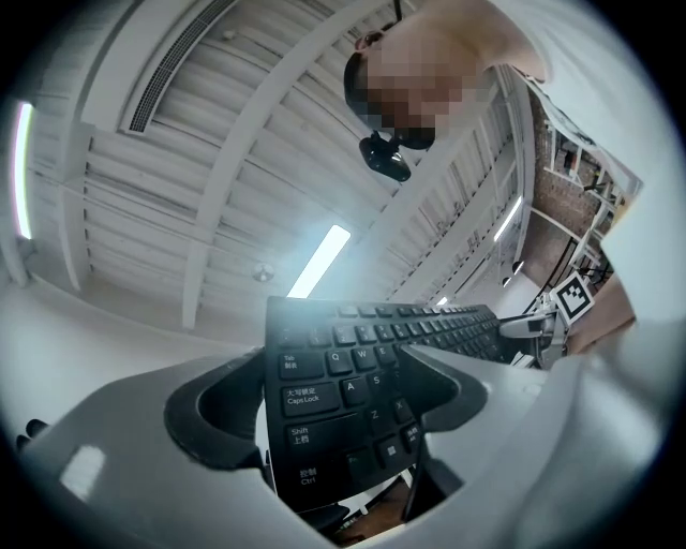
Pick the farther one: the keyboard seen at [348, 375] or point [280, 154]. point [280, 154]
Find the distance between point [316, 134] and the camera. 115.3 cm
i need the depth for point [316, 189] 145.3 cm
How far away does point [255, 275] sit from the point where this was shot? 114.8 cm
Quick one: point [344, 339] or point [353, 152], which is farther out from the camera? point [353, 152]
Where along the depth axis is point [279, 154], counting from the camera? 115.5 cm
